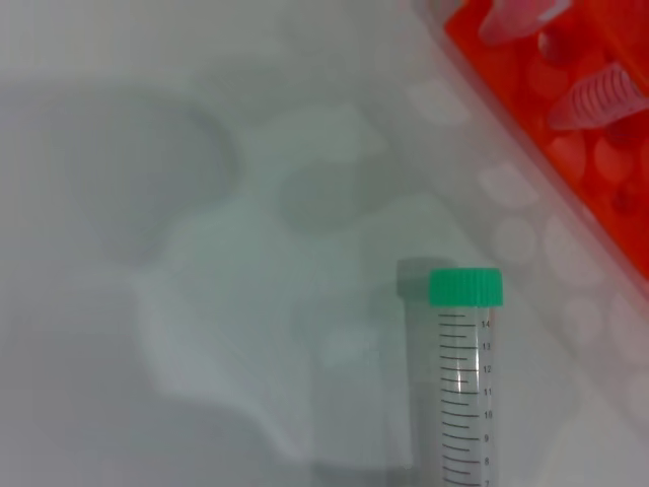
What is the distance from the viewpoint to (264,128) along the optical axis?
0.597ft

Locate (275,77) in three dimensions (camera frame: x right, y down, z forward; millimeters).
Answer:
(-13, -50, 184)

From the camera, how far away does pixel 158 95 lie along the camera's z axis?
173 mm

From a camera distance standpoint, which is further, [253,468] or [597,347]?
[597,347]

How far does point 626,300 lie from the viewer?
8.52 inches

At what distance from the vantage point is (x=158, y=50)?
0.573 ft

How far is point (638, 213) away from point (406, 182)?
0.082 meters

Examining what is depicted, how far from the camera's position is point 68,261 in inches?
6.38

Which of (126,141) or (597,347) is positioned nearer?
(126,141)

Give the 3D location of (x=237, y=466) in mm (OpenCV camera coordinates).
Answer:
(-22, 60, 170)

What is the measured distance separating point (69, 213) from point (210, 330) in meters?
0.048

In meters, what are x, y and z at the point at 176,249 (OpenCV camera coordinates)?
(-0.039, 0.001, 0.171)

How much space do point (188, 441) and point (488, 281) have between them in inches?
3.63

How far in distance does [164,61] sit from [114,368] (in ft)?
0.281

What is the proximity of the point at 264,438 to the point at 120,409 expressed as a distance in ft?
0.130

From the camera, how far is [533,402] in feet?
0.660

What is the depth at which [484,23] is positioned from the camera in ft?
0.629

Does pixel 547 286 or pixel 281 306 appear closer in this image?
pixel 281 306

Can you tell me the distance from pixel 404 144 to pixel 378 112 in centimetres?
1.3

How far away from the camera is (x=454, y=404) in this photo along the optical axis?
174 millimetres

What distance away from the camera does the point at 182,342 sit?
169mm
